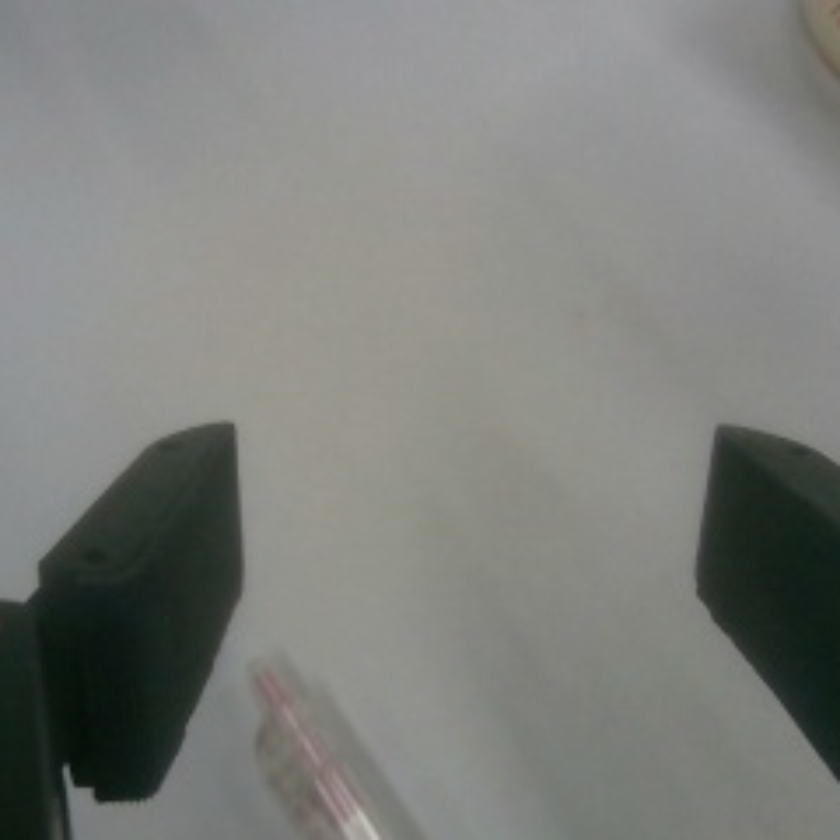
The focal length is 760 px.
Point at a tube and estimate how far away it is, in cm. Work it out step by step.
Position in the image: (316, 757)
Edges: (275, 792), (356, 738)
Size in the image = sqrt((356 - 275)^2 + (792 - 738)^2) = 97 px
Physical size ≈ 2.1 cm
Distance from the camera = focal length * physical size / size in the image = 760 * 2.1 / 97 = 16.5 cm
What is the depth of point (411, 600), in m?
0.18
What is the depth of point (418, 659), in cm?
17.3
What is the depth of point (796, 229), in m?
0.21
